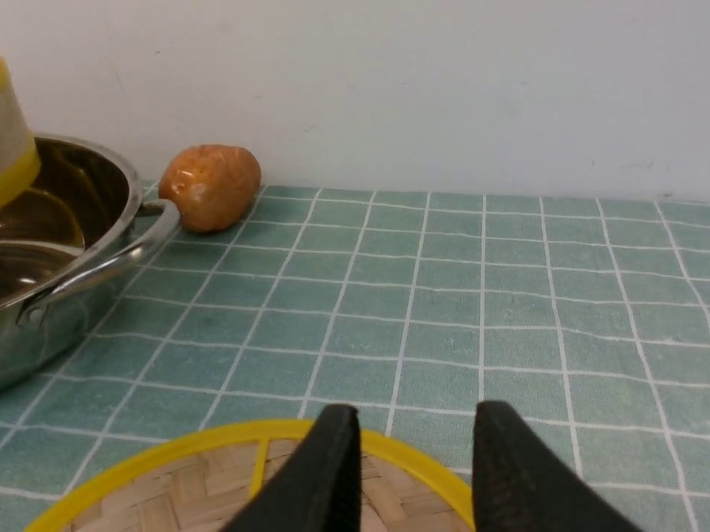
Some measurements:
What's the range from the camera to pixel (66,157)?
44.9 cm

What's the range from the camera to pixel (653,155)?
49.8 cm

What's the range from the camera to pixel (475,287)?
43.5 cm

